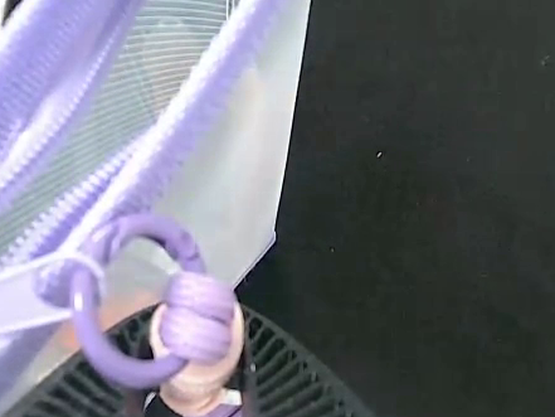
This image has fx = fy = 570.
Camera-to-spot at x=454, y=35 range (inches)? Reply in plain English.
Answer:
The depth of the spot at x=454, y=35 is 14.5 in.
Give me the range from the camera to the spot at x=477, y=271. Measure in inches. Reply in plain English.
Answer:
From where the picture was taken, the spot at x=477, y=271 is about 13.3 in away.
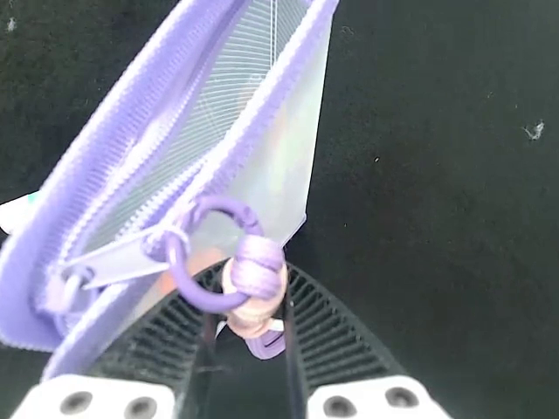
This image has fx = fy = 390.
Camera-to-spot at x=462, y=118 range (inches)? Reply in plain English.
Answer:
The depth of the spot at x=462, y=118 is 14.2 in.
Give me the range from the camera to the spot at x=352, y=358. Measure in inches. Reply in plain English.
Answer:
From where the picture was taken, the spot at x=352, y=358 is about 3.6 in away.
